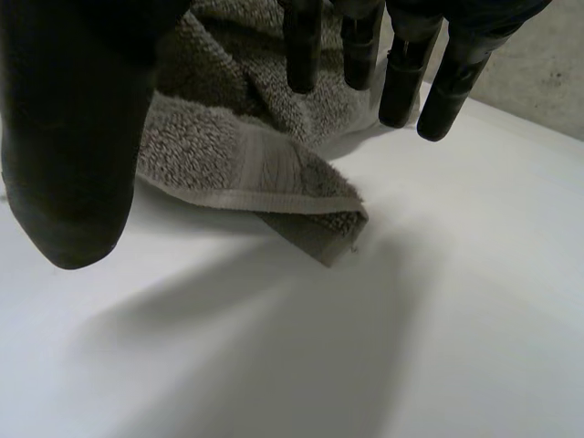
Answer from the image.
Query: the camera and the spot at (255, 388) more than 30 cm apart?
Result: No.
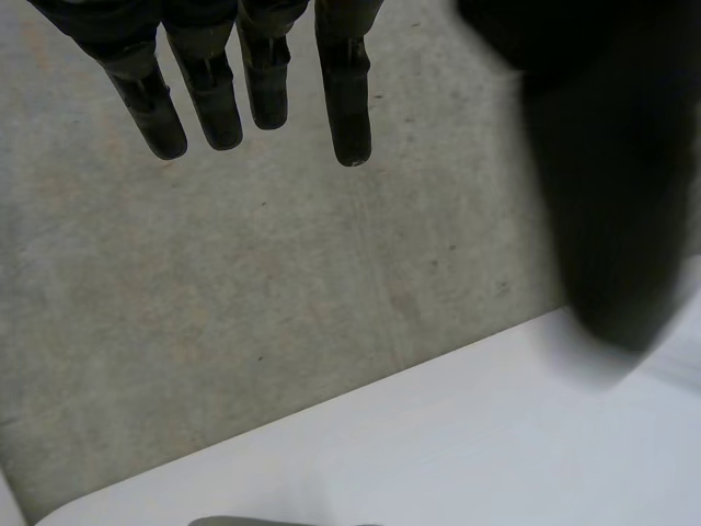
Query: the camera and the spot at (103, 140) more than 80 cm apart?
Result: No.
